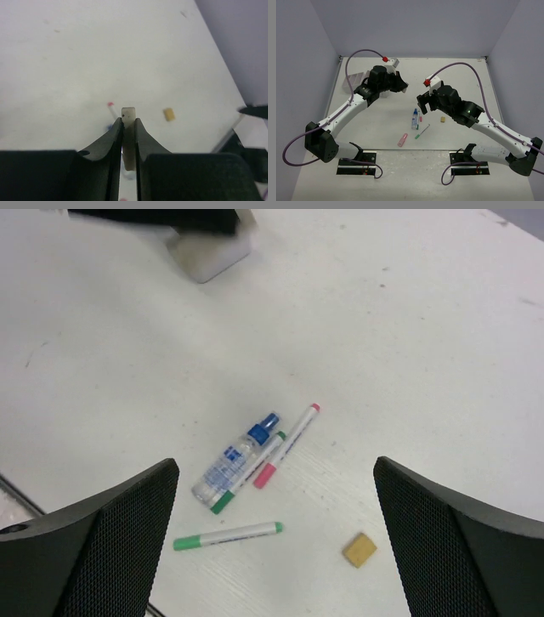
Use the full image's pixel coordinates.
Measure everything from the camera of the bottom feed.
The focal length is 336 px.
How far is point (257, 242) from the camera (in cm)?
47.0
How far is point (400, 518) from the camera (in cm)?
11.8
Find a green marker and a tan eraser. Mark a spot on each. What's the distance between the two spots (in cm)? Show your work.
Green marker: pixel (228, 534), depth ≈ 37.2 cm
Tan eraser: pixel (359, 548), depth ≈ 37.0 cm
Difference across the image ≈ 14.7 cm
Depth difference = 37.2 - 37.0 = 0.2 cm
Distance = √(difference across the image² + depth difference²) = √(14.7² + 0.2²) = 14.7 cm
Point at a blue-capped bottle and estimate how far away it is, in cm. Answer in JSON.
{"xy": [234, 462], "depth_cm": 37.9}
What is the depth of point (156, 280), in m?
0.452
